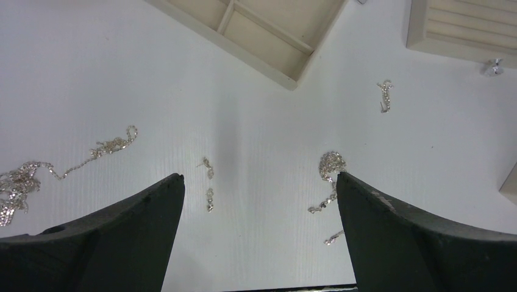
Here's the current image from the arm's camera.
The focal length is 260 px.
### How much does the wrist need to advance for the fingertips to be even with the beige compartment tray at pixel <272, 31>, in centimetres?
21.5

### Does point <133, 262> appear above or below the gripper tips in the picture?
below

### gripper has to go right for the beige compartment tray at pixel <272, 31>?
yes

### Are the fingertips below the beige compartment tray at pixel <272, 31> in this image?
yes

